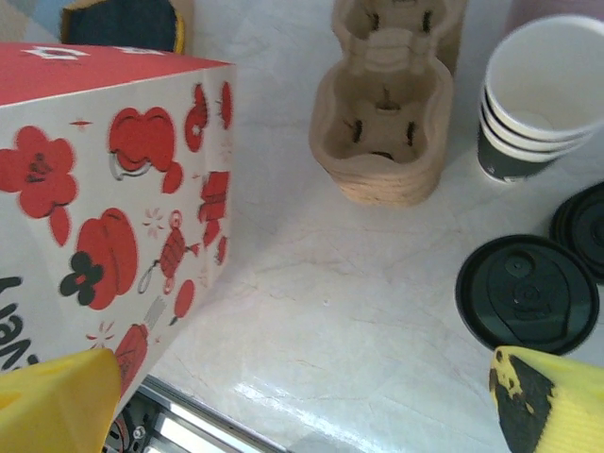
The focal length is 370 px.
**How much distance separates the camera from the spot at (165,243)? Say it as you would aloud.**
twenty-eight centimetres

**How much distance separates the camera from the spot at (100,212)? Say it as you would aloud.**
twenty-one centimetres

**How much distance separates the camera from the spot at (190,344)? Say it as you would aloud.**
forty-six centimetres

